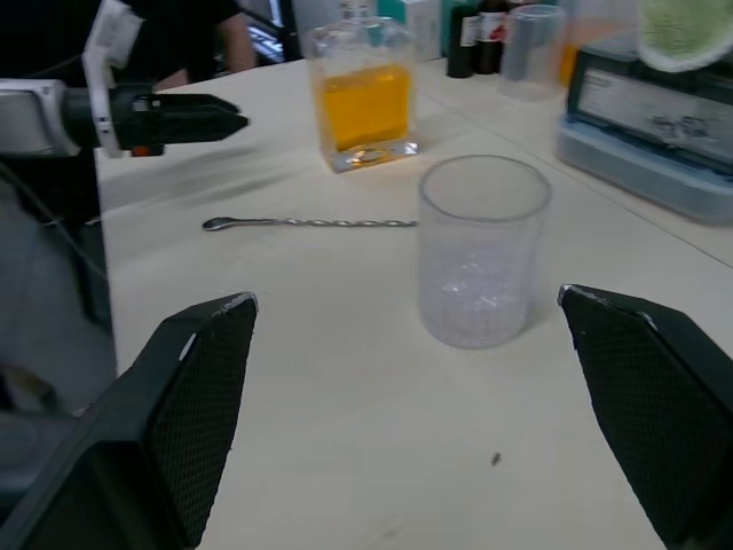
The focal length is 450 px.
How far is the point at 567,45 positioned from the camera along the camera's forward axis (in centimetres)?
53.6

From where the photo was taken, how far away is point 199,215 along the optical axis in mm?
393

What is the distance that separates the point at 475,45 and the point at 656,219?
0.36 m

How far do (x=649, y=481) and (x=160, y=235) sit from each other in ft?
1.23

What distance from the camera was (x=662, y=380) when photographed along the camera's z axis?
69 mm

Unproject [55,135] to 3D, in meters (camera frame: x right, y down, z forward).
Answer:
(-0.252, -0.108, 0.360)

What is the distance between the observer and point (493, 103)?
544 mm

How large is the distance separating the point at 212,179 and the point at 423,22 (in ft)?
1.29

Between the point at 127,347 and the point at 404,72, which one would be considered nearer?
the point at 127,347

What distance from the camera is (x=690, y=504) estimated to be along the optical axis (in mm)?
64

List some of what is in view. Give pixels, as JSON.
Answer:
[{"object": "glass", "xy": [482, 252]}]

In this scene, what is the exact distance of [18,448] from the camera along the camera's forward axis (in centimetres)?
39.6

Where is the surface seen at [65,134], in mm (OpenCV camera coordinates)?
(-245, -109, 362)

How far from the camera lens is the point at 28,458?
391 mm

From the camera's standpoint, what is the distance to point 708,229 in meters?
0.34

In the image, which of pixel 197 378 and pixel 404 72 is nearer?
pixel 197 378

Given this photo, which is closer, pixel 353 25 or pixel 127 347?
pixel 127 347

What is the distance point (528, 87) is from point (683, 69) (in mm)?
228
